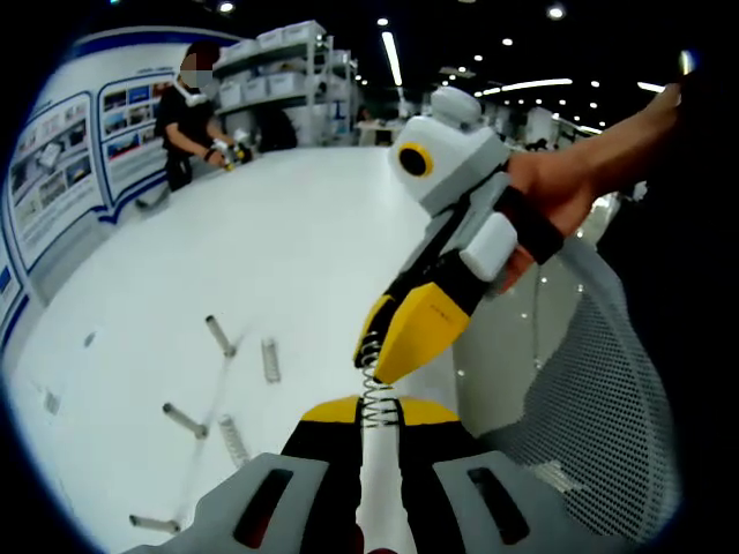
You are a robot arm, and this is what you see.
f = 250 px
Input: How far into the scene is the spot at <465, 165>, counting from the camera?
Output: 13.2cm
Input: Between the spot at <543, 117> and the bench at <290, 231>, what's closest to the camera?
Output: the bench at <290, 231>
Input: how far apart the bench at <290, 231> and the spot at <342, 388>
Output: 35.0cm
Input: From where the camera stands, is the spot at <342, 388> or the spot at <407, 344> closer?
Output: the spot at <407, 344>
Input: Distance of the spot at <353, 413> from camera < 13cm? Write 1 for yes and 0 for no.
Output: 1
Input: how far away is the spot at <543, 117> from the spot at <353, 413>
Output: 681.2cm
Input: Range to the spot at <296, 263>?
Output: 38.1cm
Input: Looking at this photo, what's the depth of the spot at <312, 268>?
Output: 37.1cm
